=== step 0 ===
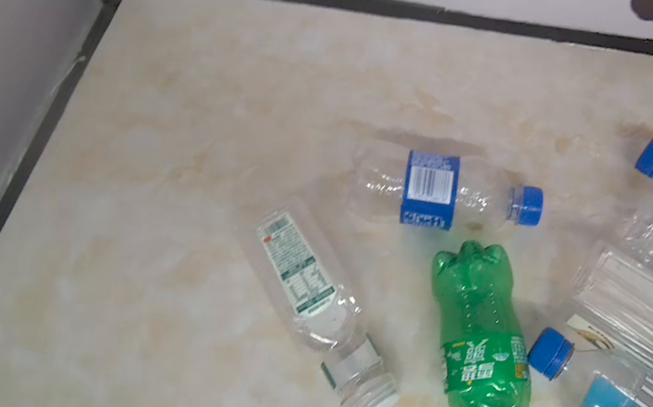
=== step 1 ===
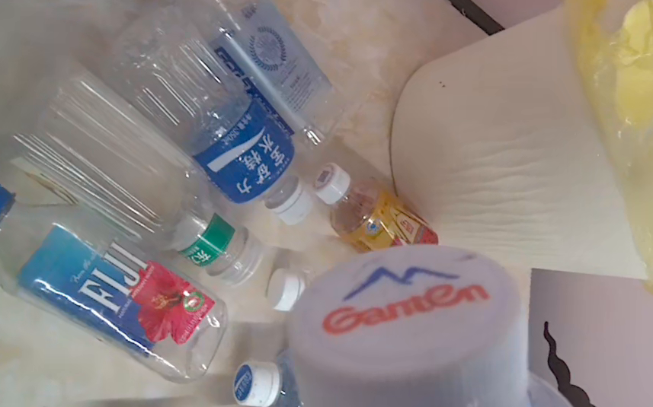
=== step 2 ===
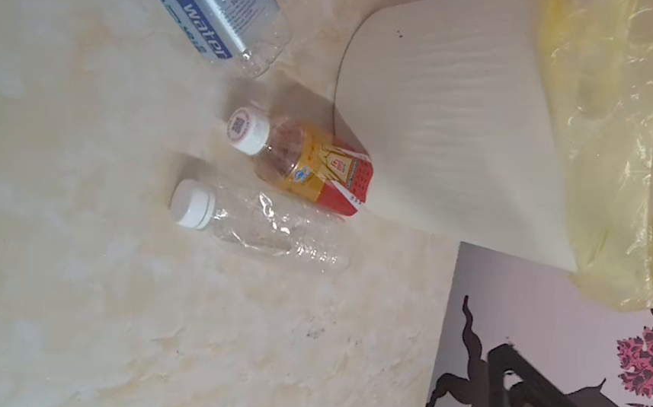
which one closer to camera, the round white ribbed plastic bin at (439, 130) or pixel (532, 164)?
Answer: pixel (532, 164)
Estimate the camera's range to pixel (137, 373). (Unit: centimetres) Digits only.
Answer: 40.3
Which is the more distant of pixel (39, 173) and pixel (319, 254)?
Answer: pixel (319, 254)
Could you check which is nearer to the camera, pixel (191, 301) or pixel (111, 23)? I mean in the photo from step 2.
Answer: pixel (111, 23)
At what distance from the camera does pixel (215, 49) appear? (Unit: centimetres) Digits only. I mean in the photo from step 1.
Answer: 38.0
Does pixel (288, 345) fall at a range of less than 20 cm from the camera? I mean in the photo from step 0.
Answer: Nope
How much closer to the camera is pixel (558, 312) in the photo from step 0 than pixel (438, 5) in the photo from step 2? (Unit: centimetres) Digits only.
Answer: 8.4
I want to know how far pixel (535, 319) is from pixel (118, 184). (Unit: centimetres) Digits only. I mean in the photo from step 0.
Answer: 38.3
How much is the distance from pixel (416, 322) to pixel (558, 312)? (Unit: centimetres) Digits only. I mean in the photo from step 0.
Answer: 11.6
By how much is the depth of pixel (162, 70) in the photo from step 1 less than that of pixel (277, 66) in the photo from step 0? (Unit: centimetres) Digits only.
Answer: 19.7
